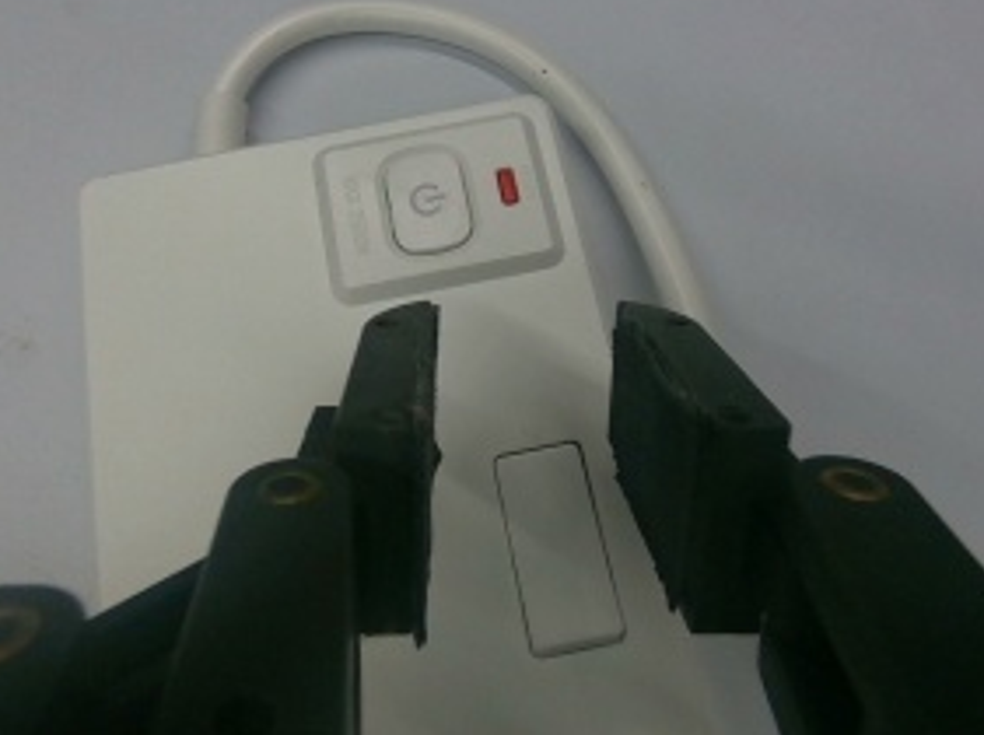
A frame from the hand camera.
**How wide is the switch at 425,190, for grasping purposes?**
13 mm

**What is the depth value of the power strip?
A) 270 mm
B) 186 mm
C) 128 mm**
C) 128 mm

